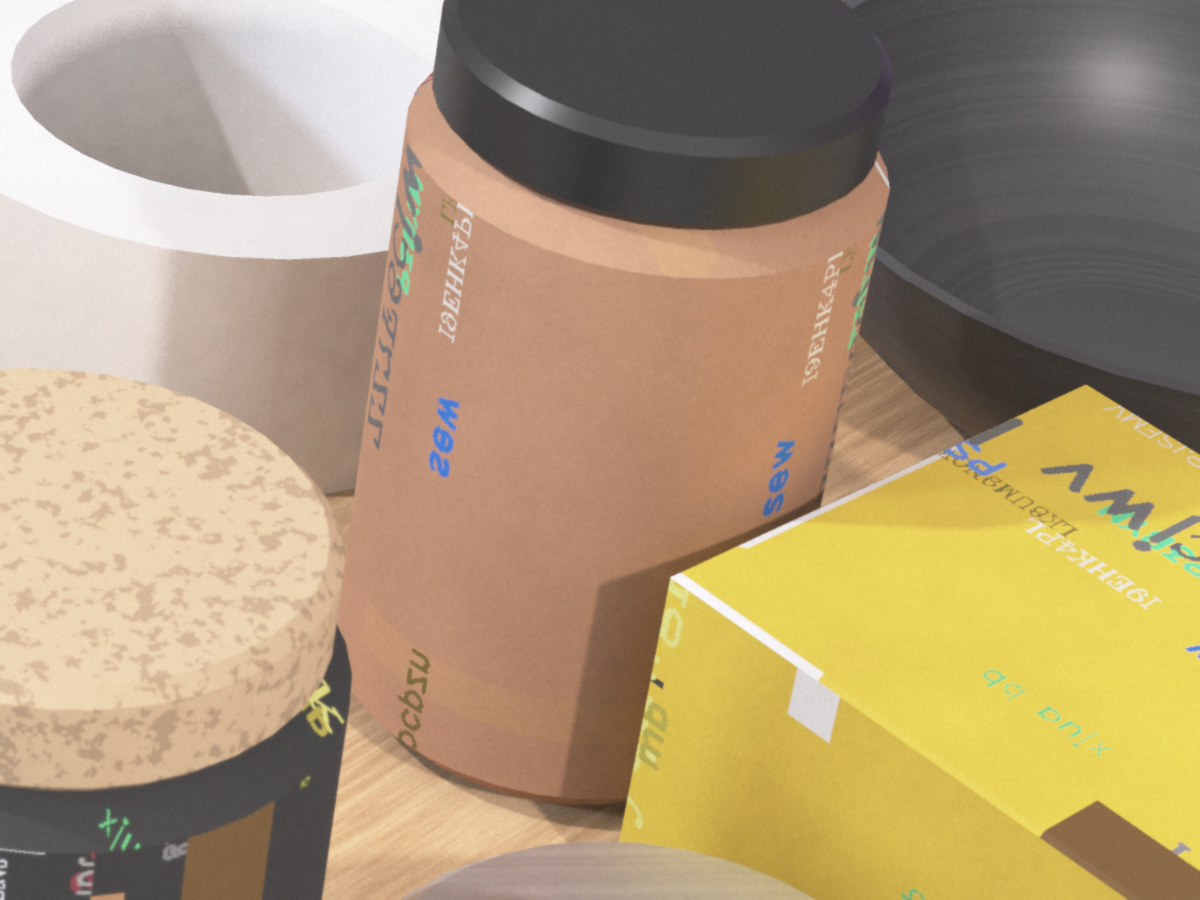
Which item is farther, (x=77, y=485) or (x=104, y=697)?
(x=77, y=485)

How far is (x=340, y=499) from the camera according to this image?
67.3 centimetres

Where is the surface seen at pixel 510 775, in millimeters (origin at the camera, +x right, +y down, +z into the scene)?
(-14, 50, 604)

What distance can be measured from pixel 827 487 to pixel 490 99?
16.5 centimetres

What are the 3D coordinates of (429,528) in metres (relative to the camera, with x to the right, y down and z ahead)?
(-0.025, 0.012, 0.589)

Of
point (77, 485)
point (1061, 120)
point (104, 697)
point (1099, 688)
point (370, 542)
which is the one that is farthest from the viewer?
point (1061, 120)

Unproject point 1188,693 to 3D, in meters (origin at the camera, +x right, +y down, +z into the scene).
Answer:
(0.084, 0.035, 0.559)

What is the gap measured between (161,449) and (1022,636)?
14.9 cm

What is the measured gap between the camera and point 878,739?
0.545m

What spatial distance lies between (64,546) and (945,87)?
1.146 ft

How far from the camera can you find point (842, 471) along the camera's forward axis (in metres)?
0.704

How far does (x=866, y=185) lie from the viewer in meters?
0.577

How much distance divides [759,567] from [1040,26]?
0.238 meters

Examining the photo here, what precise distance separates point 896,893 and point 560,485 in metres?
0.077

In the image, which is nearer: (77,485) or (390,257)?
(77,485)

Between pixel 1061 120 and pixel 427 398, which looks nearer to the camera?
pixel 427 398

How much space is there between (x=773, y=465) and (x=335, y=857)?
89 mm

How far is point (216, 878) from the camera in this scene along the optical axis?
45.2 cm

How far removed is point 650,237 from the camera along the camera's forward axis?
0.554m

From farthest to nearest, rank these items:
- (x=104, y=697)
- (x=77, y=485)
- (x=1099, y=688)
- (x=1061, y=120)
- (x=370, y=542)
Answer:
(x=1061, y=120)
(x=370, y=542)
(x=1099, y=688)
(x=77, y=485)
(x=104, y=697)

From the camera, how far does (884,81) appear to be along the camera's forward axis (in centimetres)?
57.1

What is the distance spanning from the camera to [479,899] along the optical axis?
0.537m

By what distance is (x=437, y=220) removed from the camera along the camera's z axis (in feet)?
1.862
